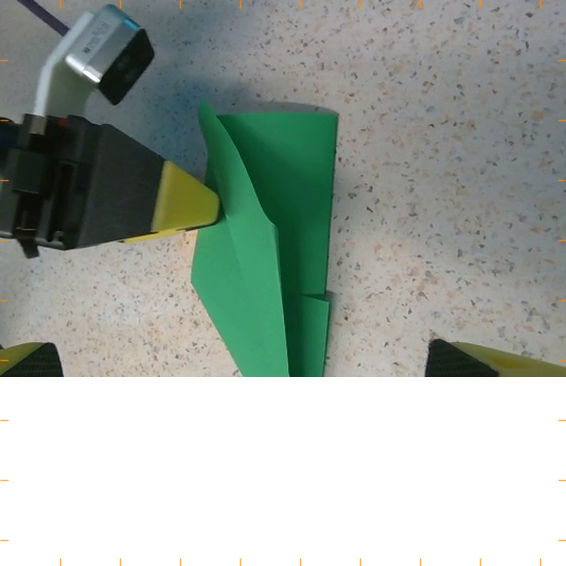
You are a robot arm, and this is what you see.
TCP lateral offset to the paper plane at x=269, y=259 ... right: 1.4 centimetres
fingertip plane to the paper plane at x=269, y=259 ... 11.4 centimetres
